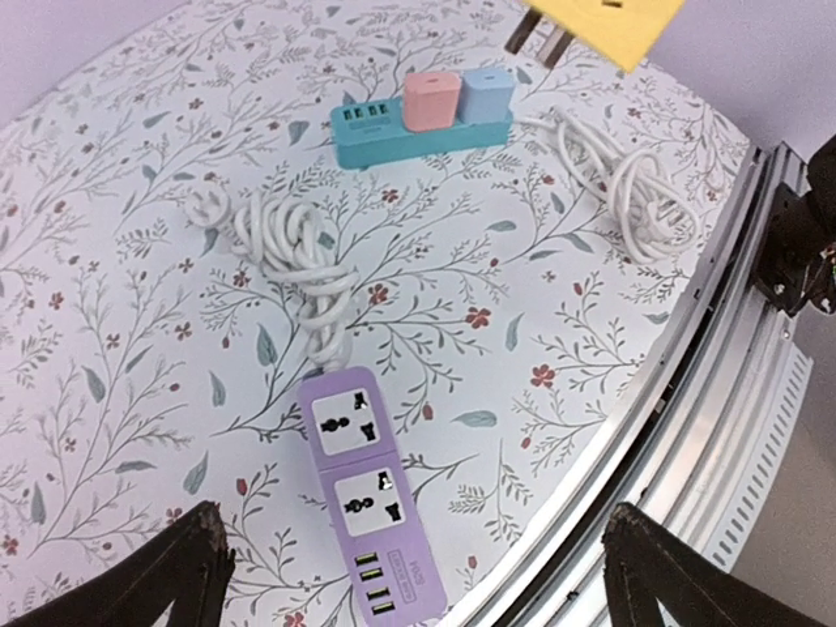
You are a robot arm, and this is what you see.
Q: If someone wants the gripper to back off from the light blue plug at pixel (486, 94), which way, right or left, should they move it in the camera's view?
A: Left
Q: Suppose the picture is rotated 180 degrees. Which side of the gripper would the light blue plug at pixel (486, 94) then be on, left or right?
A: Left
